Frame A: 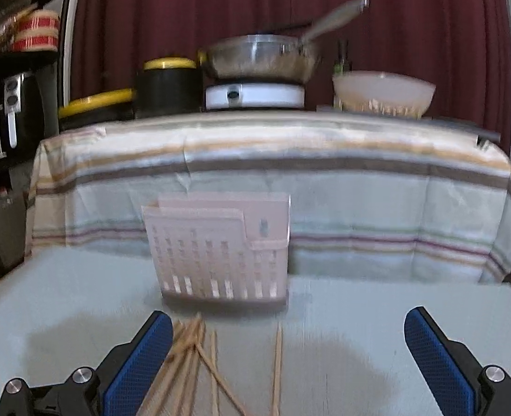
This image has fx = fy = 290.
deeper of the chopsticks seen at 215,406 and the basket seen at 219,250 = The basket.
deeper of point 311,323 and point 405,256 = Point 405,256.
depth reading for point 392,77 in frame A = 0.463m.
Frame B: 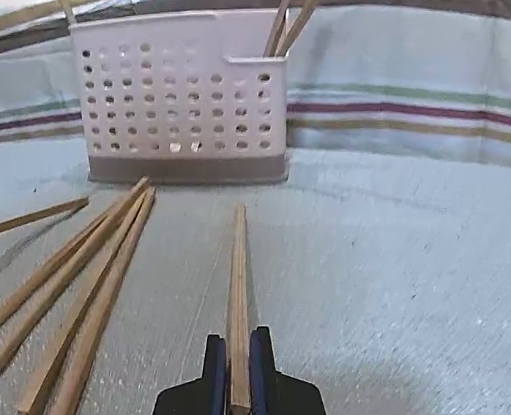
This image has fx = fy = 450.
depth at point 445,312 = 0.218m.
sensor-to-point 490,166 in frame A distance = 0.388m.
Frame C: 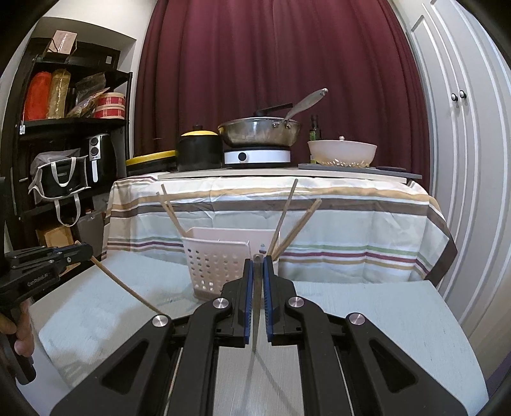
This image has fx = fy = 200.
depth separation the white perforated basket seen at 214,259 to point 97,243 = 0.416m.
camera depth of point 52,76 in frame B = 0.604m.
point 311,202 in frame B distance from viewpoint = 0.343m.
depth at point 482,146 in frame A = 0.434m.
